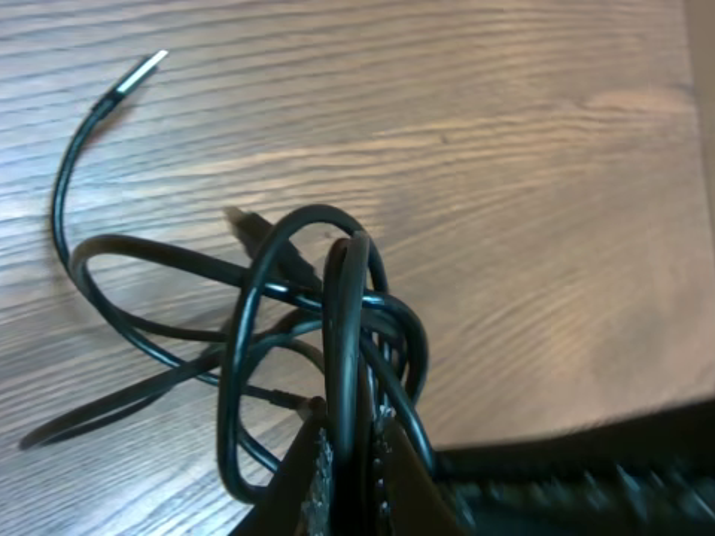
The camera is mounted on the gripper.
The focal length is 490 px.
[INFO] distance from camera to the point at 440,191: 0.388 m
[INFO] distance from camera to the point at 158,422: 0.273 m
[INFO] distance from camera to the point at 23,392: 0.239 m
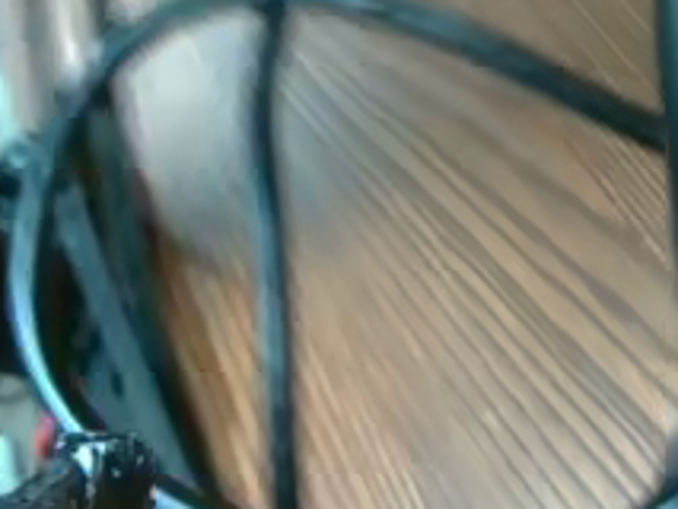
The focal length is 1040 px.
[INFO] distance from camera to the point at 437,450: 0.381 m
[INFO] distance from camera to the point at 11,46: 0.707 m
[INFO] distance from camera to the point at 383,65: 0.451 m
